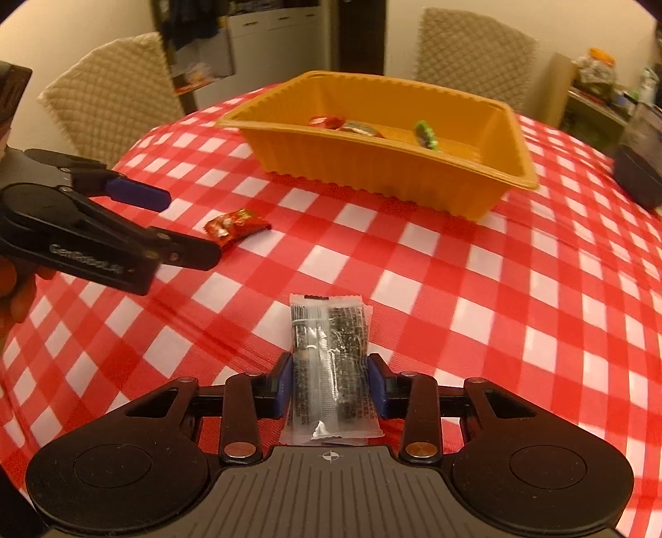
[request] Who's closer to the camera, the spot at column 197, row 104 or the spot at column 386, row 404?
[reply] Going with the spot at column 386, row 404.
[request] From the camera's point of view, is the spot at column 205, row 231 or the spot at column 381, row 426 farther away?
[reply] I'd go with the spot at column 205, row 231.
[request] i need the depth for the spot at column 584, row 342
[reply] Looks like 170 mm.
[request] does the spot at column 154, row 420 sit further than 120 mm away from the lens
Yes or no?
[reply] no
[request] Report the depth value at the spot at column 553, row 325.
[reply] Looks like 182 mm.
